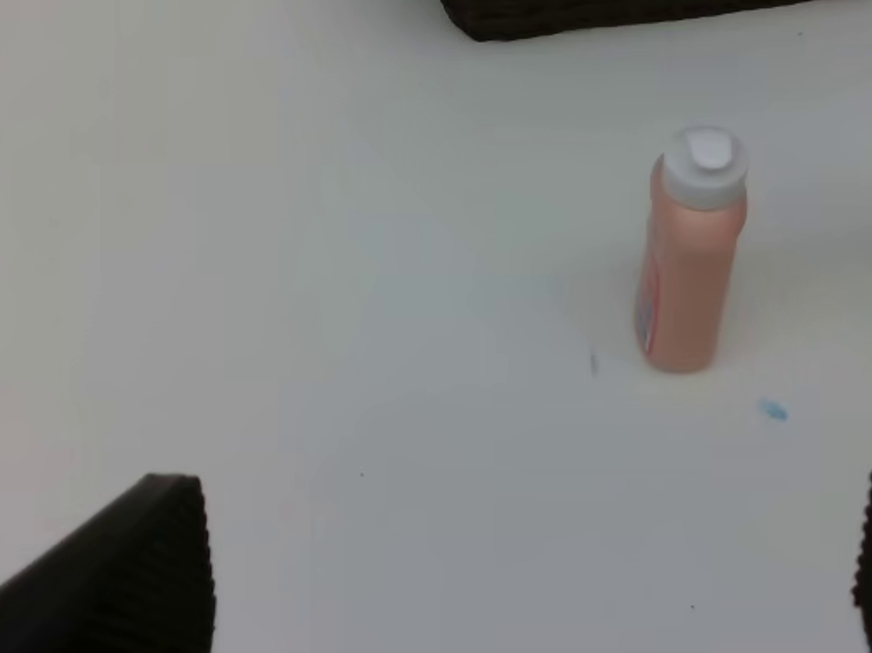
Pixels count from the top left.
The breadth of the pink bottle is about three centimetres.
